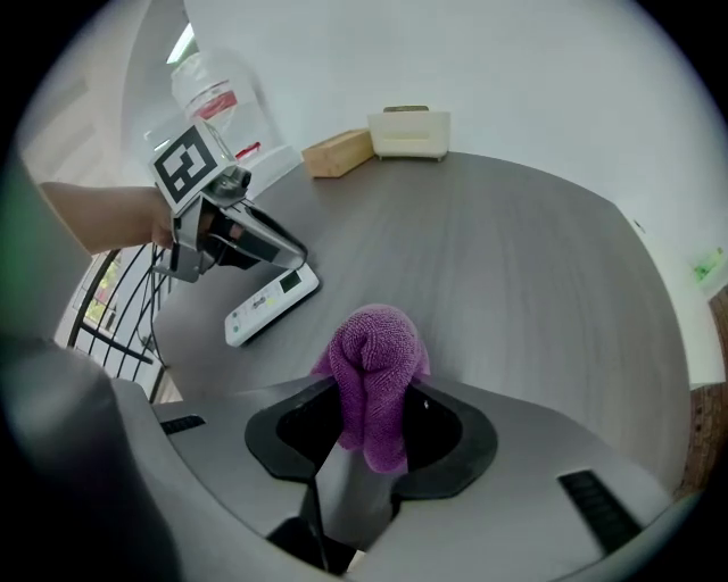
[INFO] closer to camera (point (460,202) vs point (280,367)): Point (280,367).
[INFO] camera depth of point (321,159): 0.372 m.
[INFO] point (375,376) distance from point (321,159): 0.493 m.
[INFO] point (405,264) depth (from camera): 0.207 m.
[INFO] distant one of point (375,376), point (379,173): Point (379,173).
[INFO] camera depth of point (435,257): 0.204 m.
